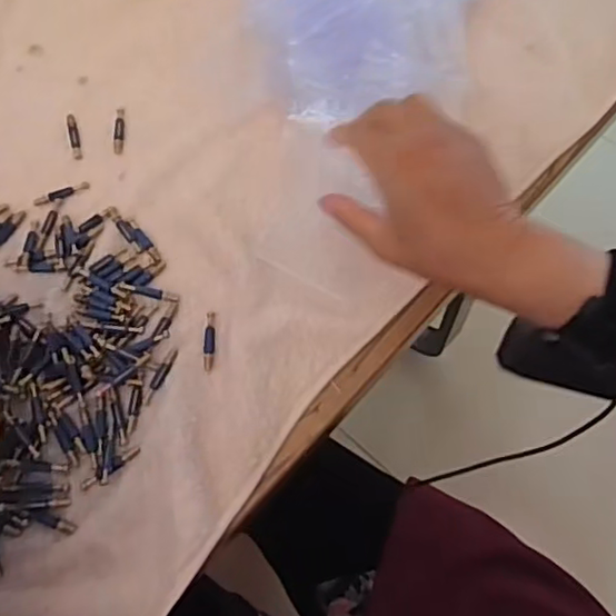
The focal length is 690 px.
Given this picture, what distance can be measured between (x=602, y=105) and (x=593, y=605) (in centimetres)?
39.2

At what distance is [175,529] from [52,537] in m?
0.076

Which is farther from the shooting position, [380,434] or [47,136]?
[380,434]

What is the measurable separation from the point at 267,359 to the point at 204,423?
0.056m

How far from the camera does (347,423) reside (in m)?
1.152

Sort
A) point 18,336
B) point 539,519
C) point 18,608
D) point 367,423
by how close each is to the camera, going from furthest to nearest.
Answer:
1. point 539,519
2. point 367,423
3. point 18,336
4. point 18,608

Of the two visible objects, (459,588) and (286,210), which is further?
(459,588)

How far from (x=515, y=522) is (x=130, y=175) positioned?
109.8cm

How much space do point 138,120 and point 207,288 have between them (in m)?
0.155

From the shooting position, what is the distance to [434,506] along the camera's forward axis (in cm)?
63.4

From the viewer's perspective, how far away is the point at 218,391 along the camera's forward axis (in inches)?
17.53

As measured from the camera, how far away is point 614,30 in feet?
1.651

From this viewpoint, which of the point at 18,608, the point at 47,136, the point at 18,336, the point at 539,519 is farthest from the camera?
the point at 539,519

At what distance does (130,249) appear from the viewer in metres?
0.486

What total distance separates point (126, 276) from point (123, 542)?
6.79 inches

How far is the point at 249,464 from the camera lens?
16.74 inches

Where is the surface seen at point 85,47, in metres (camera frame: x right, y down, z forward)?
(-0.178, -0.209, 0.556)

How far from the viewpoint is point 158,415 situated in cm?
43.8

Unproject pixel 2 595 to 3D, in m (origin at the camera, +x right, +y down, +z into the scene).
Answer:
(-0.176, 0.166, 0.409)

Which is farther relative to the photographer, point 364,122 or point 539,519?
point 539,519

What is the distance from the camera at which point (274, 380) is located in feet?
1.449

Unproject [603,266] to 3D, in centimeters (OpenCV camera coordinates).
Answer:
(15.3, -2.2, 35.3)

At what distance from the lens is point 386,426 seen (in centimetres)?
116.5
